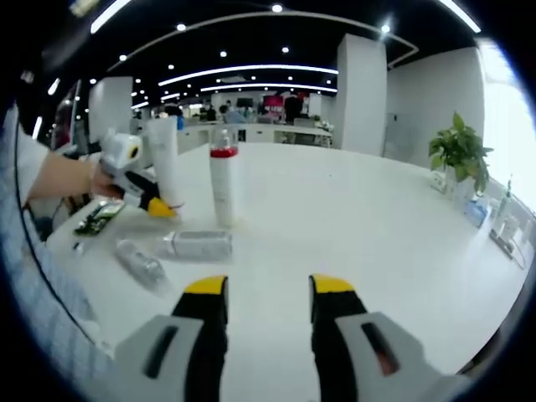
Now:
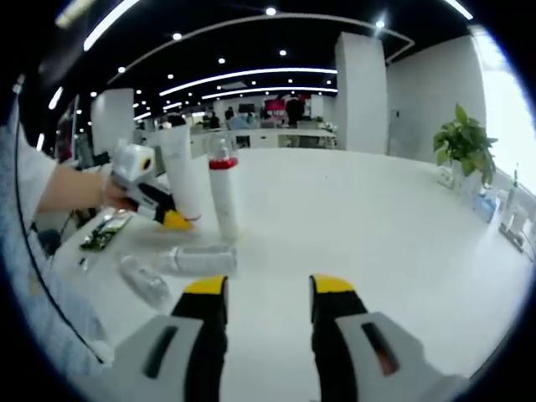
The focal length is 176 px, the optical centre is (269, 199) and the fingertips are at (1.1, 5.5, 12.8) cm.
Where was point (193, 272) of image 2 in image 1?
[189, 257]
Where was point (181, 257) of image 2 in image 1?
[178, 242]
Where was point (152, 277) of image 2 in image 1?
[149, 260]
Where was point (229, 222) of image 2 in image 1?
[226, 209]
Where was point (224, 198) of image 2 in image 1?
[223, 186]
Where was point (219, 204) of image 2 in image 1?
[217, 192]
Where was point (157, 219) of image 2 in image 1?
[141, 206]
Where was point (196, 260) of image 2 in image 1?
[192, 245]
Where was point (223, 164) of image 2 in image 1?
[224, 153]
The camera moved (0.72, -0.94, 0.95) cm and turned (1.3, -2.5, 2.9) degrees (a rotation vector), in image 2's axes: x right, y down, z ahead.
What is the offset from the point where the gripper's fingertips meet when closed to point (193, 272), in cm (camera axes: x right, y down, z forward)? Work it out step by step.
In image 1: (189, 257)
Lens distortion: too large to triangulate
Depth ≈ 22.2 cm
Right of the camera ≈ -11.1 cm
Down from the camera ≈ 10.5 cm
Offset = (right, down, depth) − fingertips = (-11.1, 10.5, 22.2) − (1.1, 5.5, 12.8) = (-12.2, 5.0, 9.4) cm
Between the fingers? no
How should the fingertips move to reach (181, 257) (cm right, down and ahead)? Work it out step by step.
In image 1: (178, 242)
Lens distortion: too large to triangulate
Depth ≈ 20.6 cm
Right of the camera ≈ -11.9 cm
Down from the camera ≈ 7.8 cm
Offset = (right, down, depth) − fingertips = (-11.9, 7.8, 20.6) − (1.1, 5.5, 12.8) = (-13.0, 2.3, 7.8) cm
Between the fingers? no
